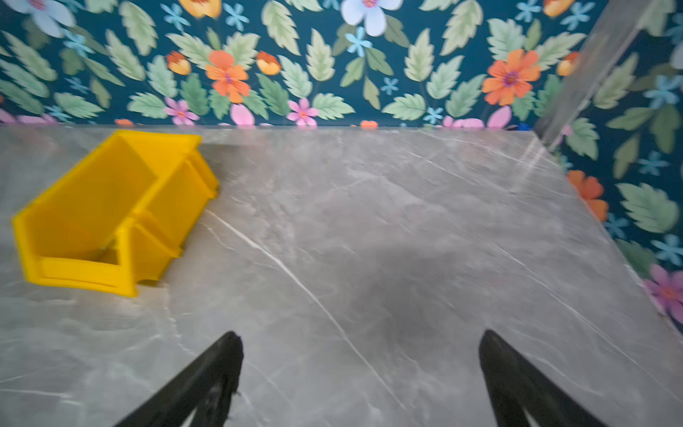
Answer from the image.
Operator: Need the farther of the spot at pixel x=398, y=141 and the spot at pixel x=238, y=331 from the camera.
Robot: spot at pixel x=398, y=141
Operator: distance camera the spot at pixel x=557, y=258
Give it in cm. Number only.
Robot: 27.9
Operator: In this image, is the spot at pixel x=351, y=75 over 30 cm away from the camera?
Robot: Yes.
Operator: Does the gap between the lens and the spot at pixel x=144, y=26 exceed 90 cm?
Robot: No.
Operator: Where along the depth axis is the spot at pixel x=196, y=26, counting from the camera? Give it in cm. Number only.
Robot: 36.9
